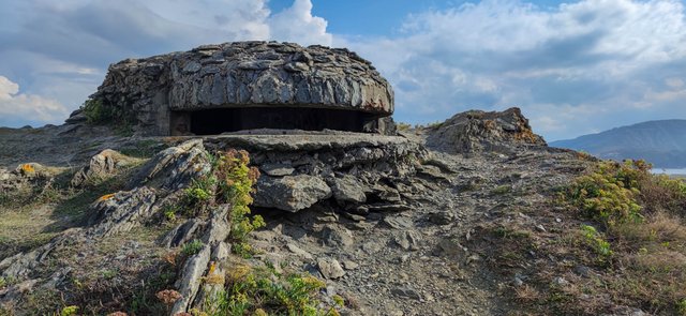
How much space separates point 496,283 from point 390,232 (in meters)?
2.24

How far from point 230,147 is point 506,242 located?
5.68m

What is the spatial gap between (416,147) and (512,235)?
5.23m

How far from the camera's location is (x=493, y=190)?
10016 mm

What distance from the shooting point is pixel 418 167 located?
11305mm

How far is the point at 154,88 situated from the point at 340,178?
6.70 metres

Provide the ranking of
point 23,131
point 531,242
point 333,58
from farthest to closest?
point 23,131
point 333,58
point 531,242

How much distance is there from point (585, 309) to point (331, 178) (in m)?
5.03

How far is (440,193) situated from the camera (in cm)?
1027

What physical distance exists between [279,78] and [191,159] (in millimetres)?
3500

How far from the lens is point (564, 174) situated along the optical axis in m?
10.6

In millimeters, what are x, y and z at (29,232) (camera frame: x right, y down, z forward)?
(-4529, 1084, 5746)

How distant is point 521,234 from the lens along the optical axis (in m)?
7.13

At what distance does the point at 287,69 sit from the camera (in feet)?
32.6

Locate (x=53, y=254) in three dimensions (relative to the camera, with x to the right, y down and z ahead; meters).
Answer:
(-3.52, 1.17, 4.82)

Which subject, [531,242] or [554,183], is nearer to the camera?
[531,242]

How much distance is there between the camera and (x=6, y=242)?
17.5 ft

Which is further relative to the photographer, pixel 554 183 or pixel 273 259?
pixel 554 183

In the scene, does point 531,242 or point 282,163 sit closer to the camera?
point 531,242

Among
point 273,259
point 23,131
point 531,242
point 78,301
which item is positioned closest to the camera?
point 78,301

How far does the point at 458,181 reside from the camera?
36.8 feet

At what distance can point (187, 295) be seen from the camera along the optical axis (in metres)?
3.77

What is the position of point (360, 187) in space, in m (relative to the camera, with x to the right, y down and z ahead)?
(0.39, 0.66, 8.70)
